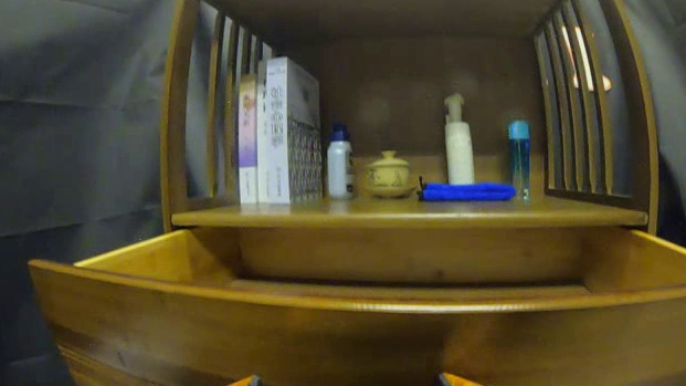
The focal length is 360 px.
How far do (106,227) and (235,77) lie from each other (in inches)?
25.32

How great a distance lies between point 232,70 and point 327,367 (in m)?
0.533

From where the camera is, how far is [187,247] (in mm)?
385

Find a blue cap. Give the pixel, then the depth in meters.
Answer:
[340, 133], 0.576 meters

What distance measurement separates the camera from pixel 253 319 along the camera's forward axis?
0.158m

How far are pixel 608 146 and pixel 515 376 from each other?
0.369m

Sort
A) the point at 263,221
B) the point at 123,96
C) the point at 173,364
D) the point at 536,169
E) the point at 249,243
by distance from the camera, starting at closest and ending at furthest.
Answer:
the point at 173,364 < the point at 263,221 < the point at 249,243 < the point at 536,169 < the point at 123,96

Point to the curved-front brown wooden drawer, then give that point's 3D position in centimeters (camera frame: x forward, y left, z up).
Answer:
(410, 335), at (14.3, -2.9, -7.0)

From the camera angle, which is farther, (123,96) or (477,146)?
(123,96)

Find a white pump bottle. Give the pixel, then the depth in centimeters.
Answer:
(458, 144), 57.1 centimeters

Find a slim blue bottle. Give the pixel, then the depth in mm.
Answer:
(518, 154), 540 mm

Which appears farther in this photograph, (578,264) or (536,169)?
(536,169)

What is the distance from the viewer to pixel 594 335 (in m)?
0.126

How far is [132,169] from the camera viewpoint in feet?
3.097

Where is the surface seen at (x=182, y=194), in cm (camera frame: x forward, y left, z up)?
(41.8, 19.8, 0.2)

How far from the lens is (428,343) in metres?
0.142

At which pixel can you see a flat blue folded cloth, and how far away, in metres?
(467,191), 0.489 metres

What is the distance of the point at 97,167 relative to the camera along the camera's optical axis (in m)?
0.844

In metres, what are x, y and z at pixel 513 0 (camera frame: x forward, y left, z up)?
(0.460, -0.269, 0.368)

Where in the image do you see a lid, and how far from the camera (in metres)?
(390, 159), 0.581 metres

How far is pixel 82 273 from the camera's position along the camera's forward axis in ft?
0.615

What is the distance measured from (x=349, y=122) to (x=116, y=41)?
0.865 metres

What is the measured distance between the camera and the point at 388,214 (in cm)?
34.5
